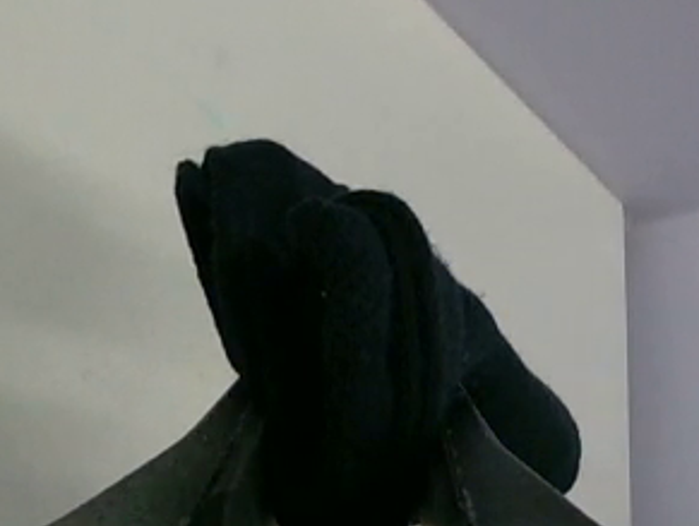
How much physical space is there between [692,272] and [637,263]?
55mm

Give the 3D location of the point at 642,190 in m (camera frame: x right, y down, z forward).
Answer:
(0.271, -0.066, 0.857)

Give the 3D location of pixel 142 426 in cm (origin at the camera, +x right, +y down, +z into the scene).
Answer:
(-8.3, 6.6, 38.1)

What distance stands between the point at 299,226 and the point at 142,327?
0.901 ft

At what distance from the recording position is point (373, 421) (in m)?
0.116

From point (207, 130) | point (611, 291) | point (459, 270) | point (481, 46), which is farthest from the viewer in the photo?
point (611, 291)

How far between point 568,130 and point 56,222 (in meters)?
0.511

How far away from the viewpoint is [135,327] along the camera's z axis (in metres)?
0.386

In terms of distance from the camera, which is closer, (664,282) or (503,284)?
(503,284)

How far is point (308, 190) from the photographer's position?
5.71 inches

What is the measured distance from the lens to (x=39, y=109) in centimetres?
36.5

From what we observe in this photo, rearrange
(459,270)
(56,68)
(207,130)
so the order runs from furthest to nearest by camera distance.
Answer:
(459,270) > (207,130) > (56,68)

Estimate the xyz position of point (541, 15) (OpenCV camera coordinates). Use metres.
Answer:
(0.130, -0.167, 0.631)

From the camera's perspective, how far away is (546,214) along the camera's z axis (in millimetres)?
735

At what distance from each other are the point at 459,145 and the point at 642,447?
1.207 ft

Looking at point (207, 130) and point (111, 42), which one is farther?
point (207, 130)

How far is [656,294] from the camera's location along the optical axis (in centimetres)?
87.6

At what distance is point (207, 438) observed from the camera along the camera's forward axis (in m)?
0.109

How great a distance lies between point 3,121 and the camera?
351mm

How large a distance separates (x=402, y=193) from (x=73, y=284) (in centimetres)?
24.9

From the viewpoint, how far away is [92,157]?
38.3 cm

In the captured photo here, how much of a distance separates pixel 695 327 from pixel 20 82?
665mm

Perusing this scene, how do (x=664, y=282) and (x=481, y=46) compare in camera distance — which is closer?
(x=481, y=46)
